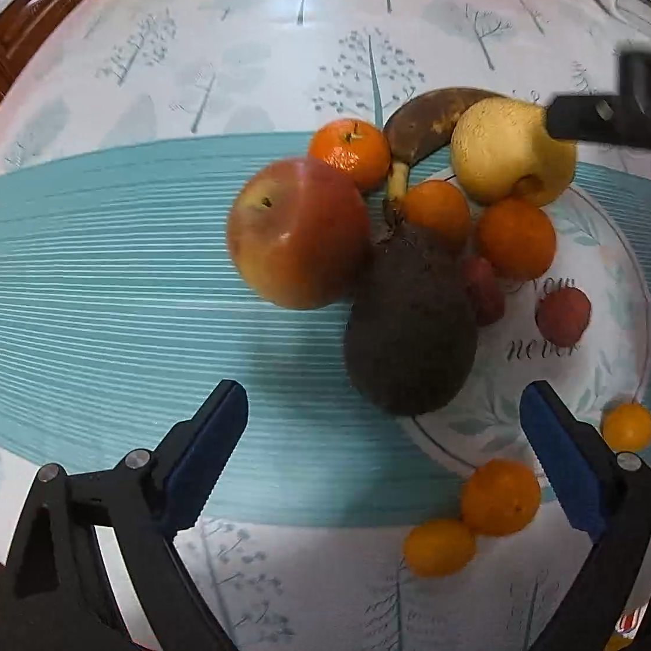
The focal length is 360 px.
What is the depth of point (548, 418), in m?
0.09
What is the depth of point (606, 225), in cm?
21.8
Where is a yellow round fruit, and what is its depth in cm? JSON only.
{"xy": [442, 546], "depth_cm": 12.9}
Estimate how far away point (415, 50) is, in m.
0.25
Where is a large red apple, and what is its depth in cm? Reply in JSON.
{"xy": [299, 221], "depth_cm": 13.6}
